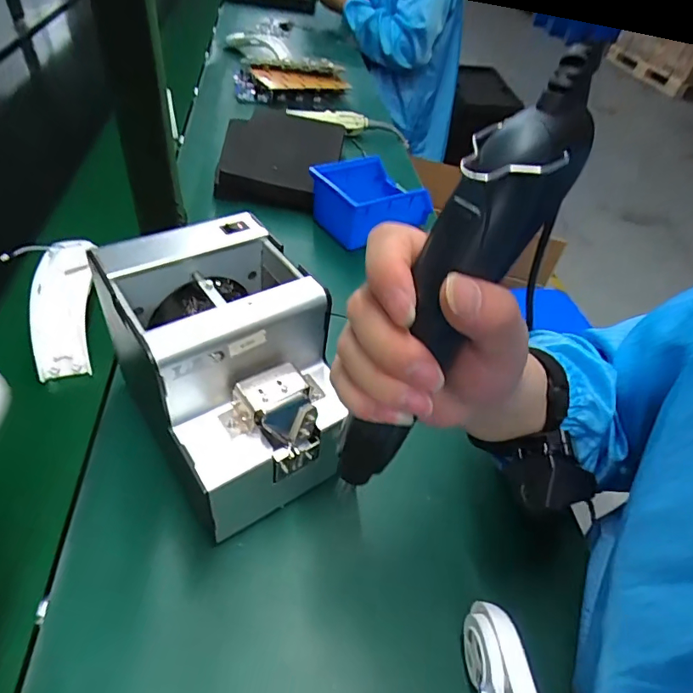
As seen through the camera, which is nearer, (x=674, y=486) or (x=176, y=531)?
(x=674, y=486)

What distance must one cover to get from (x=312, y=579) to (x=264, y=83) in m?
0.905

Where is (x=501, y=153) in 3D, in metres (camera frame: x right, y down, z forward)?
(0.060, -0.075, 0.186)

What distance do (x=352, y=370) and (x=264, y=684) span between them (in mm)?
226

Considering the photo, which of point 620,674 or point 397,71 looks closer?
point 620,674

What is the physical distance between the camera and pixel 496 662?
279 millimetres

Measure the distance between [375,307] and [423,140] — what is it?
5.692ft

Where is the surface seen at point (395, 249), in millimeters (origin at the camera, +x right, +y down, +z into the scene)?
(21, -41, 204)

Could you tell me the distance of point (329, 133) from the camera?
0.837 m

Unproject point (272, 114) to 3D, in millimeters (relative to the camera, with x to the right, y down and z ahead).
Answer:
(-127, -398, 825)

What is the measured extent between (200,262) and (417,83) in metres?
1.142

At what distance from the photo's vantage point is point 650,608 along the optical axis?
9.52 inches

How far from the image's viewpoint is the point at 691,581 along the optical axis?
0.230 m

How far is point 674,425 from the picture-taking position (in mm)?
260

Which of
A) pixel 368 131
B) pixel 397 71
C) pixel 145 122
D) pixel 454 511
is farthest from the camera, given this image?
pixel 397 71

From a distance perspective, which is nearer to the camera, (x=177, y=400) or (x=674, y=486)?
(x=674, y=486)

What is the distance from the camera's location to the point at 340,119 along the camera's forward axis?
870 mm

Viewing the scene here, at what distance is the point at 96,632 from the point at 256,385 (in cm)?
19.0

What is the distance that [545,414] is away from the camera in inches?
11.84

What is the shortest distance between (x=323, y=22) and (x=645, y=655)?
1.376 meters

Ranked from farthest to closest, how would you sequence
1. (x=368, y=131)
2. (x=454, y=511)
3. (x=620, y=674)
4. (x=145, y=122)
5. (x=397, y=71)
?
(x=397, y=71), (x=368, y=131), (x=145, y=122), (x=454, y=511), (x=620, y=674)

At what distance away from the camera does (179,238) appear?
1.154ft

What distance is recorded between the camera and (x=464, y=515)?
1.275 ft
